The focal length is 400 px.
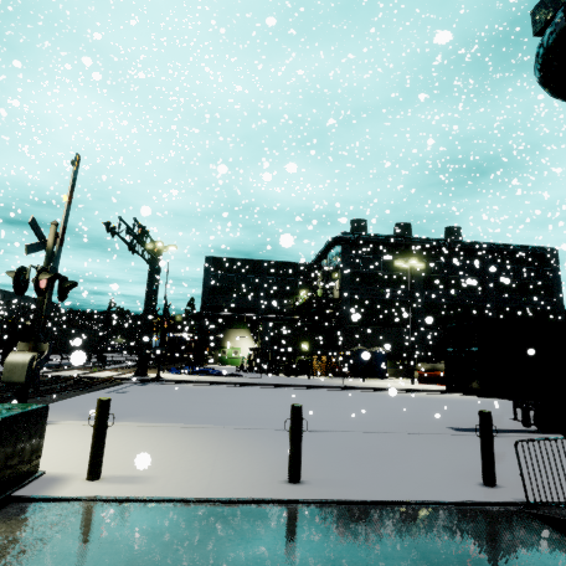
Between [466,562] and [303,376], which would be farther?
[303,376]

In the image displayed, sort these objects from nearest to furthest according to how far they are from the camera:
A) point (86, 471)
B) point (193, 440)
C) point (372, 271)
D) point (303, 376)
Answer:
point (86, 471)
point (193, 440)
point (303, 376)
point (372, 271)

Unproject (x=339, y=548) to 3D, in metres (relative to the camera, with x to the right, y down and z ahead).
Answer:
(0.62, 2.89, 4.50)

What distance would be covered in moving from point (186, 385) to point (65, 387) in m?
7.84

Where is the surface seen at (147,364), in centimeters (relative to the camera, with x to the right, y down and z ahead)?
(-1006, 598, 2987)

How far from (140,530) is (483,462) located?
5365mm

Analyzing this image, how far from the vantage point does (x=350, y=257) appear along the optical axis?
42.5m

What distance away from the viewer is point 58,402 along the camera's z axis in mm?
15573

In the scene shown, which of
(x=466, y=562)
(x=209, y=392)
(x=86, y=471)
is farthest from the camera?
(x=209, y=392)

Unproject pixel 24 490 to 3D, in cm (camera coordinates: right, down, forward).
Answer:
(-351, 281, 557)

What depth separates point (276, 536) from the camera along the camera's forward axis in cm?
469

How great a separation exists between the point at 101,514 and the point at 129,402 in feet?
39.8

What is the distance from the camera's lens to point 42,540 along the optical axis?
173 inches

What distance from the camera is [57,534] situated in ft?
14.9

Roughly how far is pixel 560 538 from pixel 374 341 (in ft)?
120

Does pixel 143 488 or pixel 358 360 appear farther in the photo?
pixel 358 360

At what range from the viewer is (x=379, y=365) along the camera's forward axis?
38.7 meters

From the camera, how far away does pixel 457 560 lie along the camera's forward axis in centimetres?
433

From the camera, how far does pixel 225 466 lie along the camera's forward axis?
7174mm

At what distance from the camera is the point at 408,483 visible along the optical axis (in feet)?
21.8

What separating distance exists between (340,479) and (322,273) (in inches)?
1865

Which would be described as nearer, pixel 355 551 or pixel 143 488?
pixel 355 551

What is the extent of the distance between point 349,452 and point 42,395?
13496mm
